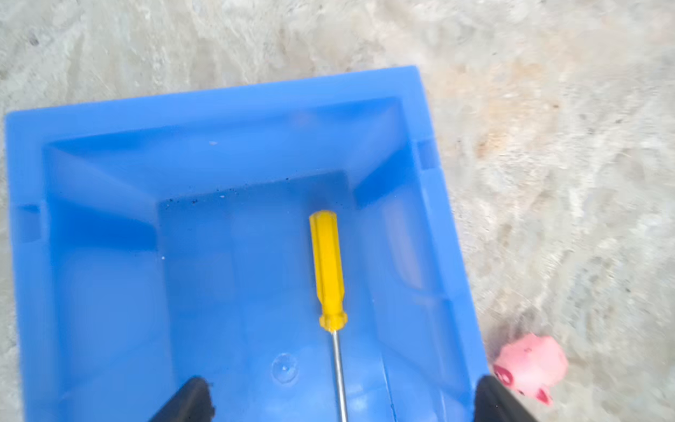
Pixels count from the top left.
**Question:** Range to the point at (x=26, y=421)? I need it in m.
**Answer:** 0.115

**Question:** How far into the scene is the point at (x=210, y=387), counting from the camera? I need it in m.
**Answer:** 0.225

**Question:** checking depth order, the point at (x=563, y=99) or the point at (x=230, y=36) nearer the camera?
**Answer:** point at (x=230, y=36)

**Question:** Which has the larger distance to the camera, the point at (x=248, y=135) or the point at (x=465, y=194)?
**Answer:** point at (x=465, y=194)

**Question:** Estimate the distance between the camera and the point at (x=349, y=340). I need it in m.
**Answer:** 0.240

